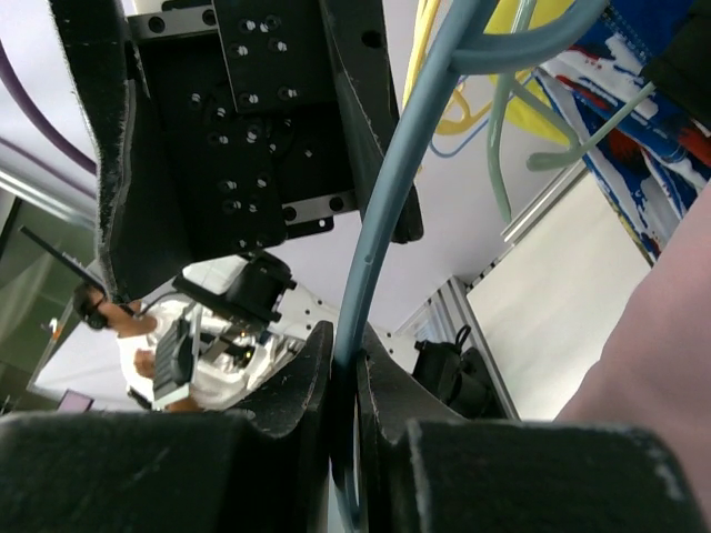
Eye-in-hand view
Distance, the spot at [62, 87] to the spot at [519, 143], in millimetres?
745

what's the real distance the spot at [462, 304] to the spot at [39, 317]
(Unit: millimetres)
4062

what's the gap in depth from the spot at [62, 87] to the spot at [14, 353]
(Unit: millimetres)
2930

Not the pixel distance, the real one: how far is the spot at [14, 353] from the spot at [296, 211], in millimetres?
4504

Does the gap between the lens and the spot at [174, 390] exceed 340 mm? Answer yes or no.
yes

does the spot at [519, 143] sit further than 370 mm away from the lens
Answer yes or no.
yes

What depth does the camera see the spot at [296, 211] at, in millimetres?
178

